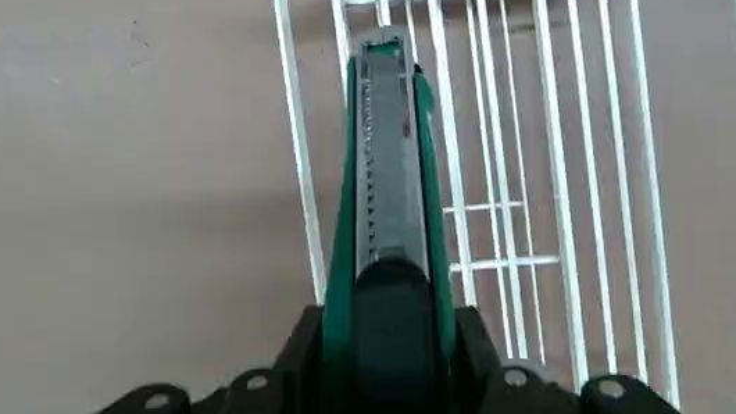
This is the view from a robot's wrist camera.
The along-axis distance from the fingertips to the knife at 386,177 works out to 0.3 inches.
You point straight at the knife at 386,177 after moving 0.1 inches left and 1.7 inches up.
